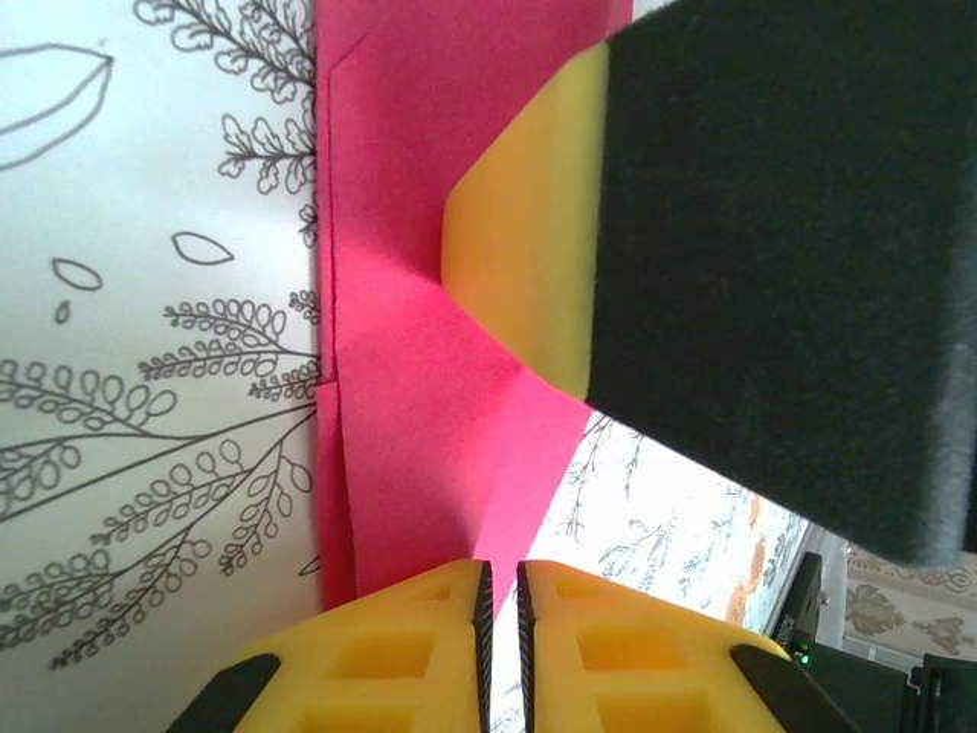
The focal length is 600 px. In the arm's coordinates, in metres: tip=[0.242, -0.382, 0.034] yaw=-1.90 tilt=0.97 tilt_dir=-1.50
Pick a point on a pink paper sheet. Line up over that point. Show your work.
Pink paper sheet: pixel (460, 443)
Going straight down, the gripper lands at: (431, 560)
Error right in the picture: about 0.006 m
Error up in the picture: about 0.019 m
Picture right, in the arm's axes = (cos(yaw), sin(yaw)) = (cos(-1.90), sin(-1.90)) = (-0.323, -0.946)
Picture up, in the arm's axes = (-sin(yaw), cos(yaw)) = (0.946, -0.323)
Move = error right * picture right + error up * picture up = 0.006 * (-0.323, -0.946) + 0.019 * (0.946, -0.323) = (0.016, -0.012) m
Target = tip + move = (0.242, -0.382) + (0.016, -0.012) = (0.258, -0.394) m
Length of the move = sqrt(0.016^2 + (-0.012)^2) = 0.02000 m
Lined up already (within 0.02 m)? 0.02000 >= 0.02, so no
